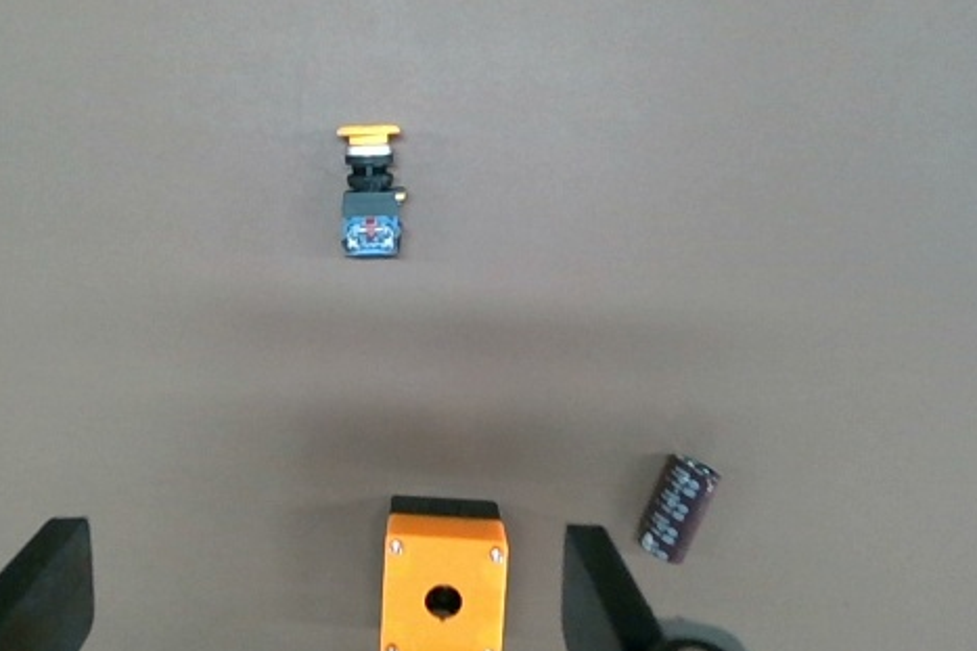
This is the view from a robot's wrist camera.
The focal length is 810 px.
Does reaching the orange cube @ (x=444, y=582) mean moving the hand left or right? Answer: right
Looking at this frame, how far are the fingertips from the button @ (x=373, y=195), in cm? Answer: 34.0 centimetres
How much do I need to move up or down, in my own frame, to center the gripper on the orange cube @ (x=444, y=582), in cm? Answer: 17.0 centimetres down
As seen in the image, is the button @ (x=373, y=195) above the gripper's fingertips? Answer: yes
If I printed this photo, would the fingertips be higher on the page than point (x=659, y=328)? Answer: no
